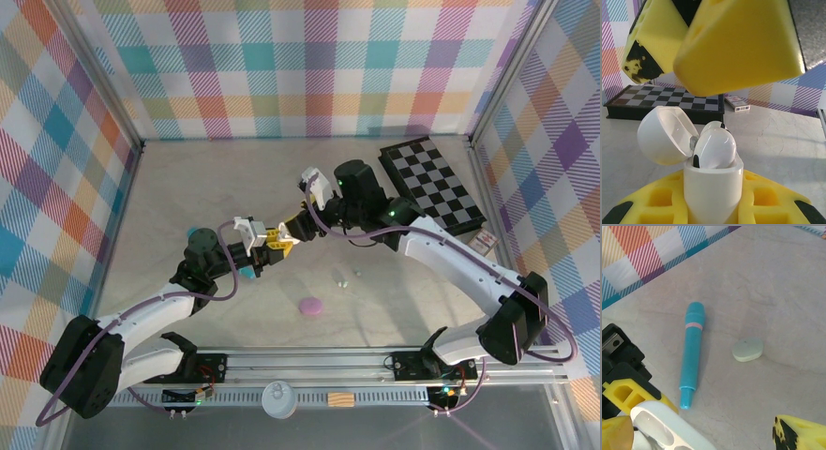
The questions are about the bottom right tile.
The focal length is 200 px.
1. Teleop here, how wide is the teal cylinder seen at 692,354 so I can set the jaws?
It measures about 3.4 cm.
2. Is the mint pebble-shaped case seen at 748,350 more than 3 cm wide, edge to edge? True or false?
True
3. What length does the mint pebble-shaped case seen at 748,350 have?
Best guess, 6.1 cm.
